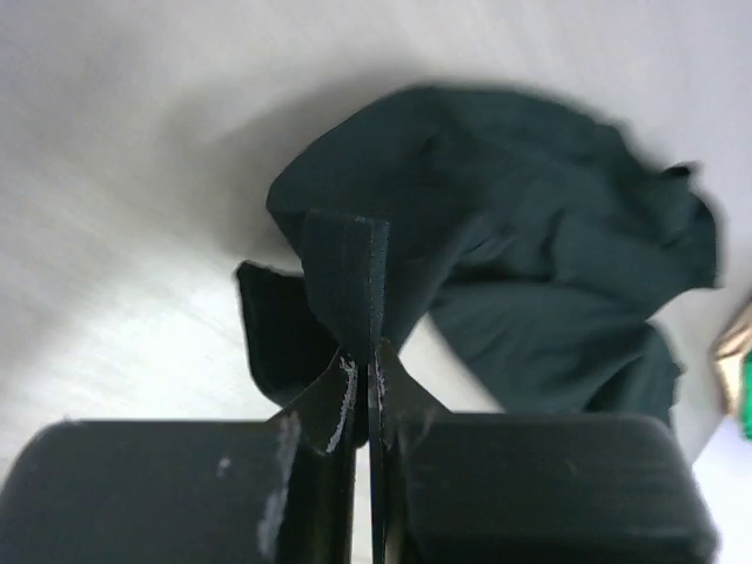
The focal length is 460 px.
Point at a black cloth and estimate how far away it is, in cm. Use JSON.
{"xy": [538, 241], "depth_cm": 32.4}
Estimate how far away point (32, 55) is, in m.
0.17
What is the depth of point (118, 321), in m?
0.22
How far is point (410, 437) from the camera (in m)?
0.04
